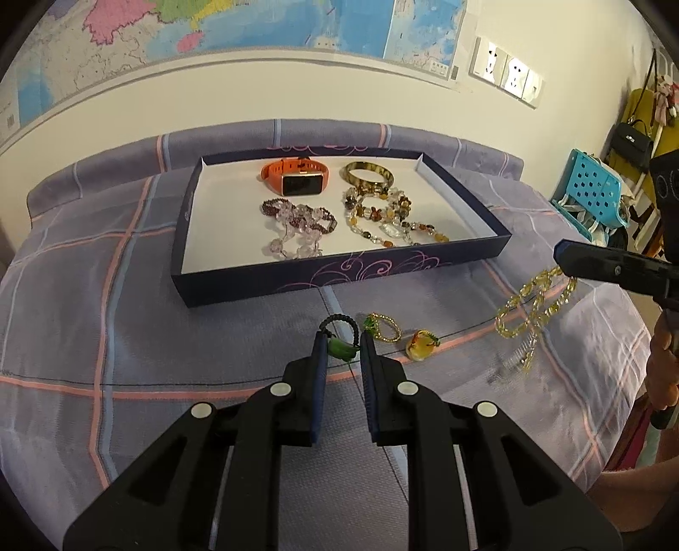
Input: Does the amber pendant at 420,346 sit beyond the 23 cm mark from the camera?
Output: Nope.
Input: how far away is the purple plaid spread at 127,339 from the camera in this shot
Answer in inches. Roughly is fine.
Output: 5 in.
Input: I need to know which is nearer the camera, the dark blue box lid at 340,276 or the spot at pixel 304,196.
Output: The dark blue box lid at 340,276.
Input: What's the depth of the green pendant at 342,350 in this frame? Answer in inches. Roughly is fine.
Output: 5 in.
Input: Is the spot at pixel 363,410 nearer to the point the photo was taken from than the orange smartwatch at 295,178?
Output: Yep.
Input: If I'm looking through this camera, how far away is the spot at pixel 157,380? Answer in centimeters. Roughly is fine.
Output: 11 cm.
